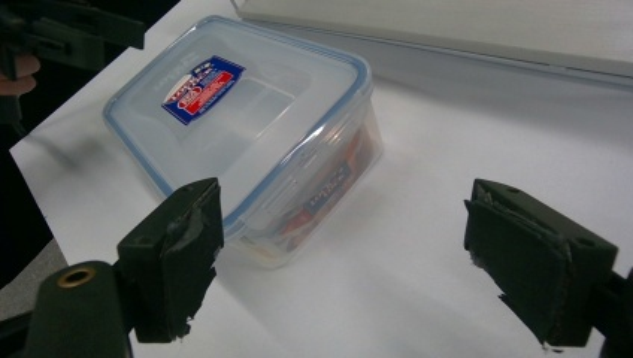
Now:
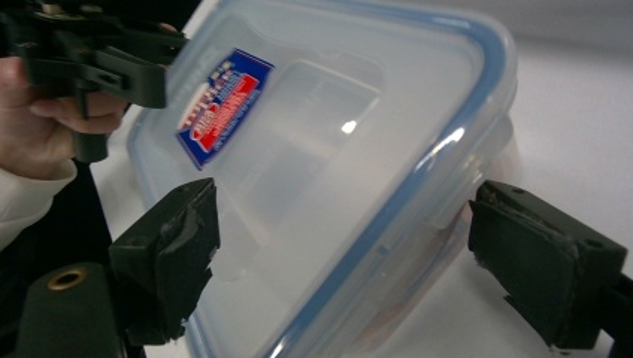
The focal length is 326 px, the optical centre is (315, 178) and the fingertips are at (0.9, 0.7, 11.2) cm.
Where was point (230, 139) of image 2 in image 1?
[210, 108]
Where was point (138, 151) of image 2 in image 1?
[115, 119]
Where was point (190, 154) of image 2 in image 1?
[177, 117]
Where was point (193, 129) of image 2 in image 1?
[179, 101]
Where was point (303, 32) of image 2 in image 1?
[263, 50]
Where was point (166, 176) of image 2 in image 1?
[154, 134]
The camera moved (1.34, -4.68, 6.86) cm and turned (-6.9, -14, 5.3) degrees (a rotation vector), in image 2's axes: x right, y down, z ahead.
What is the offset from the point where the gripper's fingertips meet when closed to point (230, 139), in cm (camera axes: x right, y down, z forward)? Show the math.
In image 1: (210, 108)
Lens distortion: small
Without the rotation = (210, 108) rotated by (6.9, 14, -5.3) degrees = (284, 76)
Parallax in y = 76 - 139 = -63 px
Pixels from centre = 76 - 178 = -102 px
Depth = (focal length * move down - pixels from centre * move ahead) / parallax = (326 * (-4.68) - (-102) * 6.86) / (-63) = (-1525.68 - (-699.72)) / (-63) = -825.96 / (-63) = 13.1 cm
Right of the camera = (x - centre x) * depth / focal length = (230 - 315) * 13.1 / 326 = -3.4 cm
Down from the camera = (y - centre y) * depth / focal length = (139 - 178) * 13.1 / 326 = -1.6 cm
From the fingertips = (right, down, depth) - fingertips = (-3.4, -1.6, 13.1) - (0.9, 0.7, 11.2) = (-4.3, -2.3, 1.9) cm
Between the fingers? no
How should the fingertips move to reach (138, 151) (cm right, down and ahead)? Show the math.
In image 1: (115, 119)
Lens distortion: small
Without the rotation = (115, 119) rotated by (6.9, 14, -5.3) degrees = (203, 100)
Parallax in x = 203 - 138 = 65 px
Pixels from centre = 203 - 315 = -112 px
Depth = (focal length * move right - pixels from centre * move ahead) / parallax = (326 * 1.34 - (-112) * 6.86) / 65 = (436.84 - (-768.32)) / 65 = 1205.16 / 65 = 18.5 cm
Right of the camera ~ -10.2 cm
Down from the camera ~ -1.6 cm
From the fingertips = (right, down, depth) - fingertips = (-10.2, -1.6, 18.5) - (0.9, 0.7, 11.2) = (-11.1, -2.3, 7.3) cm
Between the fingers? no
